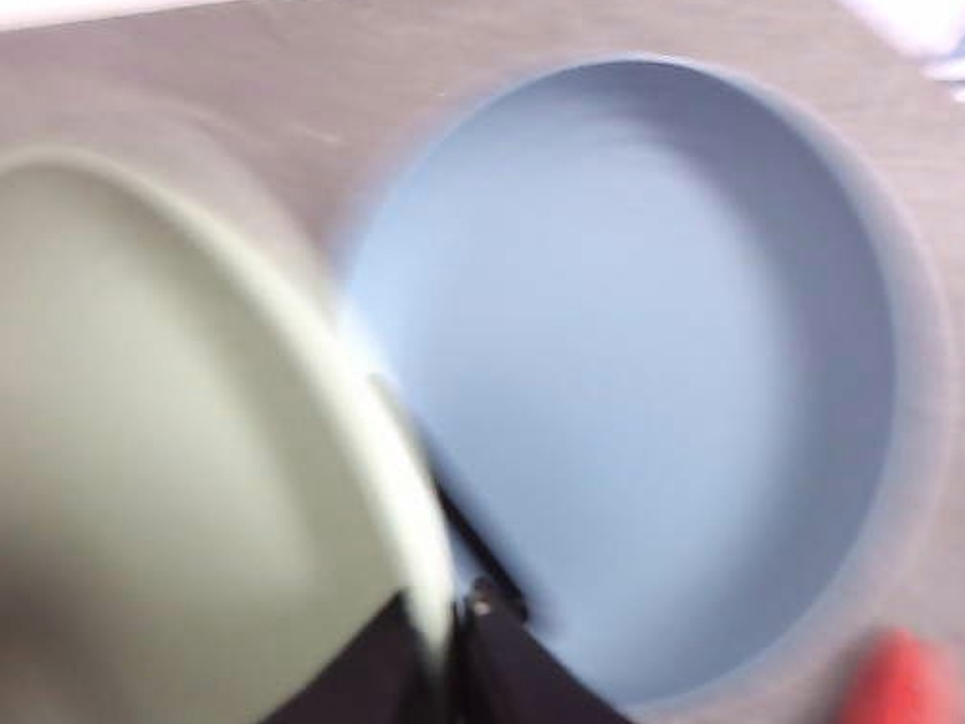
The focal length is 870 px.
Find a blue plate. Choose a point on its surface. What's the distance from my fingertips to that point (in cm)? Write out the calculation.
Where the fingertips would meet: pixel (442, 609), depth ~ 13.3 cm
Blue plate: pixel (659, 357), depth ~ 26.8 cm
Ahead = object depth - fingertip depth = 26.8 - 13.3 = 13.5 cm
Right of the fingertips ~ 6.7 cm
Down from the fingertips ~ -5.1 cm
Total distance = sqrt(ahead**2 + right**2 + down**2) = sqrt(13.5**2 + 6.7**2 + (-5.1)**2) = 15.9 cm
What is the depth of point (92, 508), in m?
0.163
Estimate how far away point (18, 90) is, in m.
0.451
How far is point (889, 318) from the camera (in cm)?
21.7
